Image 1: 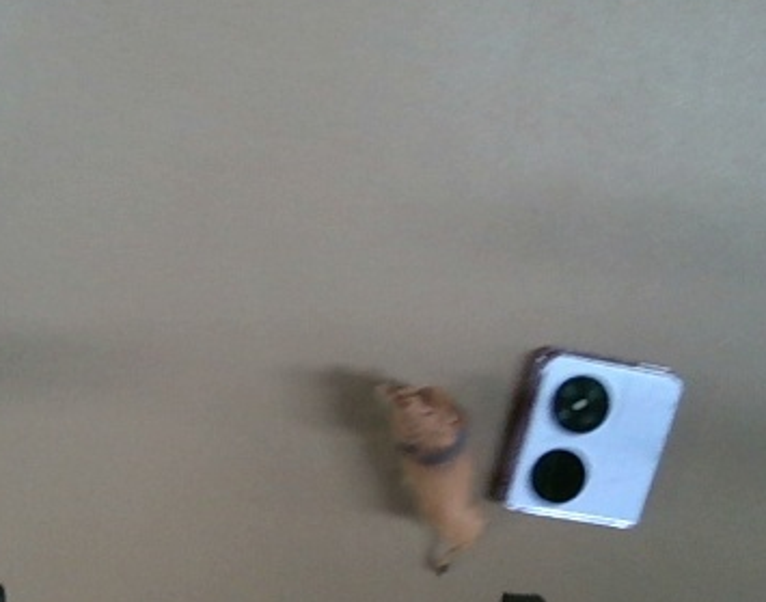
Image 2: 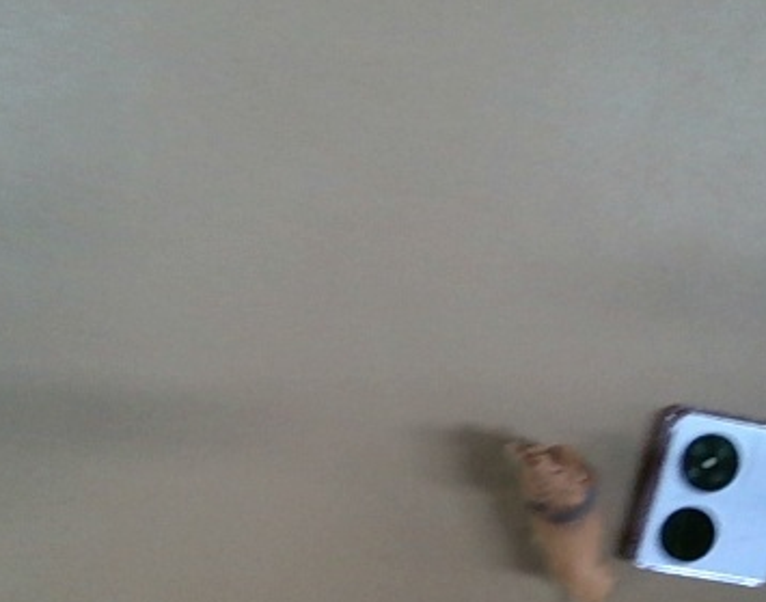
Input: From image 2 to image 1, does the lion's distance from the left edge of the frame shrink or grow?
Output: shrink
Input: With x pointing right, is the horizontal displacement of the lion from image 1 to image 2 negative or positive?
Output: positive
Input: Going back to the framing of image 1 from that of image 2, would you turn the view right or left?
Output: right
